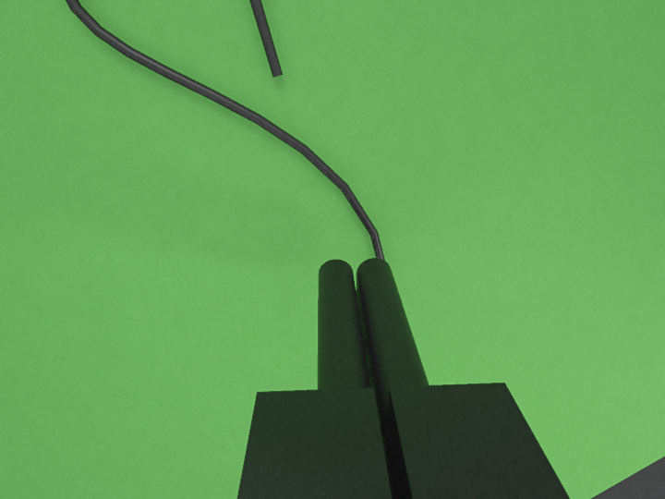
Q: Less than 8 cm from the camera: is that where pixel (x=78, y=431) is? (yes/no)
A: No
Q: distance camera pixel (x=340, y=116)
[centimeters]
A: The estimated depth of pixel (x=340, y=116) from the camera is 12.9 cm.
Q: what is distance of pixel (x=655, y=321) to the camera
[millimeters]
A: The camera is separated from pixel (x=655, y=321) by 175 mm.
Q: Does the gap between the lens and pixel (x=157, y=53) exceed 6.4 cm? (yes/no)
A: Yes
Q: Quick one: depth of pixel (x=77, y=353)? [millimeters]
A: The camera sees pixel (x=77, y=353) at a depth of 173 mm.
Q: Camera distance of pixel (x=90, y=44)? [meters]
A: Measured from the camera, pixel (x=90, y=44) is 0.117 m away.
